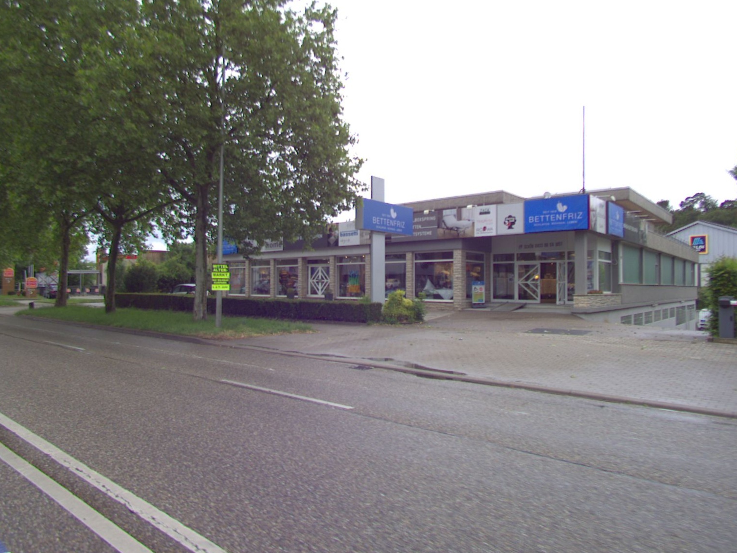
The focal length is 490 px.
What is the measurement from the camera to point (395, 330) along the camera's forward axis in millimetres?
17009

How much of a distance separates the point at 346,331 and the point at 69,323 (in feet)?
45.1

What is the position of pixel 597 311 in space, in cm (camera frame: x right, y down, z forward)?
(1027, 155, 2234)

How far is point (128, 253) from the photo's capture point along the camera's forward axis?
104ft

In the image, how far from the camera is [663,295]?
34.9m

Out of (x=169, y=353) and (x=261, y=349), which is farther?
(x=261, y=349)

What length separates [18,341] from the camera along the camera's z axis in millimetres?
14458

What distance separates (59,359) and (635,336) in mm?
14545

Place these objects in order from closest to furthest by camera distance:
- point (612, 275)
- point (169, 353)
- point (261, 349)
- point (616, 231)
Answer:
point (169, 353), point (261, 349), point (616, 231), point (612, 275)

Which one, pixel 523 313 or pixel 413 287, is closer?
pixel 523 313

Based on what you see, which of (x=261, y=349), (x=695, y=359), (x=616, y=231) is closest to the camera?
(x=695, y=359)

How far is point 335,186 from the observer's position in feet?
56.3

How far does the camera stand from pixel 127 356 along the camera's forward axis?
1114 cm

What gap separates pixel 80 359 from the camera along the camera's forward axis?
10.6m

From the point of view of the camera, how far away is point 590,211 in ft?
69.3

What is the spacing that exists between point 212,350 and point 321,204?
28.9 ft

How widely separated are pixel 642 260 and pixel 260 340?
25.9 metres

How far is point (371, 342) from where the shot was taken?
46.0 feet

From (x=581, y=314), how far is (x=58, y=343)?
65.3 feet

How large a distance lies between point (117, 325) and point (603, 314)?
21663 millimetres

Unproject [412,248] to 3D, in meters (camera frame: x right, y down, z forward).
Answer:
(2.45, -1.51, 27.06)

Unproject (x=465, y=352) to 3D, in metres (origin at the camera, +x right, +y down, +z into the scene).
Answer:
(2.33, 1.78, 11.83)

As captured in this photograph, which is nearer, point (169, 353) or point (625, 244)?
point (169, 353)
